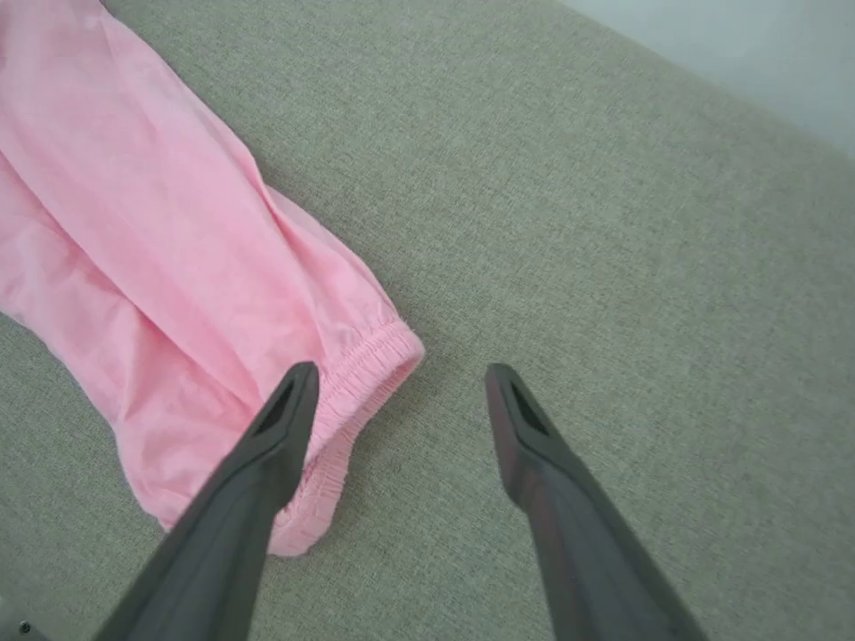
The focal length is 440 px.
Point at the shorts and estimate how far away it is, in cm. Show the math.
Pixel: (130, 249)
Edge pixels: (56, 356), (254, 161)
Apparent size = √((254 - 56)² + (356 - 161)²) = 278 px
Physical size ≈ 13.3 cm
Depth = focal length × physical size / apparent size = 440 × 13.3 / 278 = 21.1 cm
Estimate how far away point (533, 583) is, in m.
0.196
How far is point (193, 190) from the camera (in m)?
0.214
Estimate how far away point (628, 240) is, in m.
0.240
